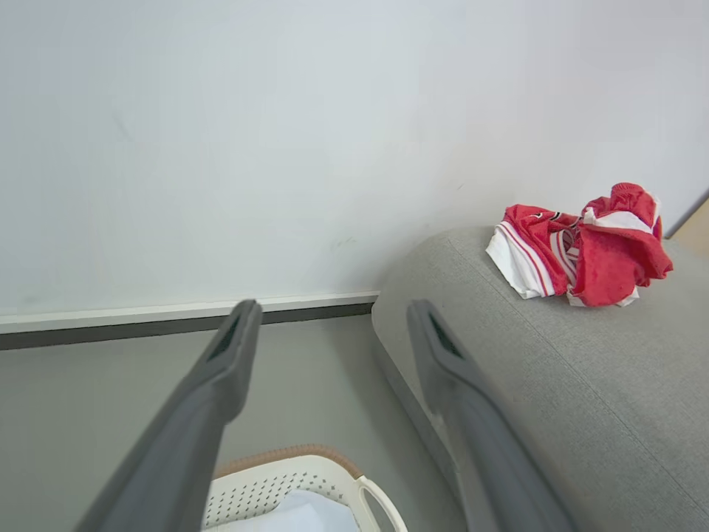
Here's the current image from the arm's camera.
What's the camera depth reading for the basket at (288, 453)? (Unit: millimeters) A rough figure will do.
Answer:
The depth is 399 mm.
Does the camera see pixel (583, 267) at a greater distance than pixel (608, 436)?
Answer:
Yep
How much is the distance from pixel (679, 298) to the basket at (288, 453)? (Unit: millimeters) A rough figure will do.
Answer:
Best guess: 650 mm.
